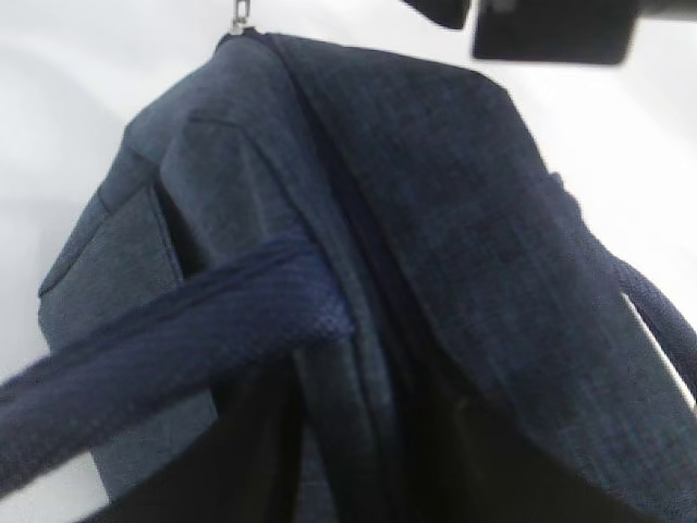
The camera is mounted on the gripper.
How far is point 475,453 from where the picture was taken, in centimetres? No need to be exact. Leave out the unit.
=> 8
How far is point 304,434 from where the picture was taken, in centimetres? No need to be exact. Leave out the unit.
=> 10
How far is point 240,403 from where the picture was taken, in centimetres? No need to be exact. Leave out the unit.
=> 9
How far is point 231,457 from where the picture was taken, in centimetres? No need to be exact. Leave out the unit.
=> 8
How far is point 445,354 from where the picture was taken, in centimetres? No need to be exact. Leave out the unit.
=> 10
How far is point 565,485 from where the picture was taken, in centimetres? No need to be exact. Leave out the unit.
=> 7
